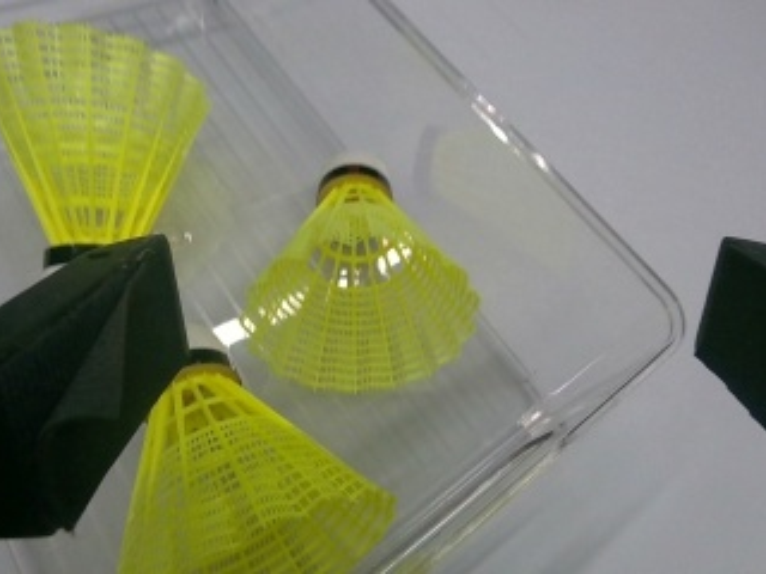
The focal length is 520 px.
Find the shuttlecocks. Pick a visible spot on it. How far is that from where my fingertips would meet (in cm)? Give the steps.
Where the fingertips would meet: pixel (439, 264), depth ~ 10.8 cm
Shuttlecocks: pixel (89, 118), depth ~ 15.0 cm
Ahead = object depth - fingertip depth = 15.0 - 10.8 = 4.2 cm
Right of the fingertips ~ -10.0 cm
Down from the fingertips ~ -4.5 cm
Distance = sqrt(ahead**2 + right**2 + down**2) = sqrt(4.2**2 + (-10.0)**2 + (-4.5)**2) = 11.7 cm
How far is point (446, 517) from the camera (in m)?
0.161
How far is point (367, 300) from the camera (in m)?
0.168
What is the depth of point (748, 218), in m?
0.247
